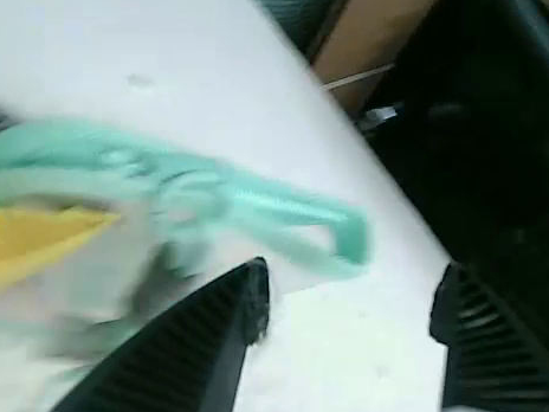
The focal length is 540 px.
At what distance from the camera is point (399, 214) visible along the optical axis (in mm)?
580

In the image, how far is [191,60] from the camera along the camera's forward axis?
21.10 inches

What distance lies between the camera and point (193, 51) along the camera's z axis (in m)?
0.545

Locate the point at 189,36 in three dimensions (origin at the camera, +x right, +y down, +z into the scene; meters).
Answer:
(-0.088, -0.177, 0.555)

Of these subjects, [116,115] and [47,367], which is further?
[116,115]

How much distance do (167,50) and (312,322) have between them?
11.64 inches

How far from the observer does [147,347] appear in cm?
10.1

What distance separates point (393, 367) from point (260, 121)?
0.263 m

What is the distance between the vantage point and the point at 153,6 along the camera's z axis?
0.549 meters

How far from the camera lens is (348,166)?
0.580 metres

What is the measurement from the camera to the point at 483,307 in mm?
106

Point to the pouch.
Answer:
(210, 193)

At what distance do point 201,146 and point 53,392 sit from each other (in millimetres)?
238

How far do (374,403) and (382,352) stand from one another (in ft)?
0.152

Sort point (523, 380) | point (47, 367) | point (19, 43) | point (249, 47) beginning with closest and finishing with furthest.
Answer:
point (523, 380)
point (47, 367)
point (19, 43)
point (249, 47)

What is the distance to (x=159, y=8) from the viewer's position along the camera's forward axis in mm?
553

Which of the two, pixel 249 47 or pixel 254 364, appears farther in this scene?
pixel 249 47

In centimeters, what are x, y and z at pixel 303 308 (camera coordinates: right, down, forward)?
(2.4, 8.3, 44.3)
